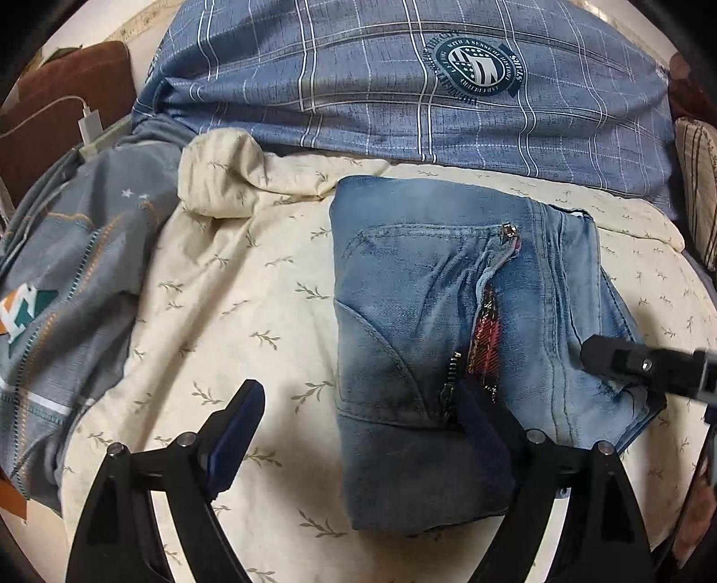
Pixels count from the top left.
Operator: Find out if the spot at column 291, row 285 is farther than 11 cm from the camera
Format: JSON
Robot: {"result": true}
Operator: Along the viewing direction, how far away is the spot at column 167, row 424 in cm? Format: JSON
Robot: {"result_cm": 14.0}
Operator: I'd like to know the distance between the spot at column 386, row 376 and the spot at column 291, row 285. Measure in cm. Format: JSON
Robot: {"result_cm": 11.6}
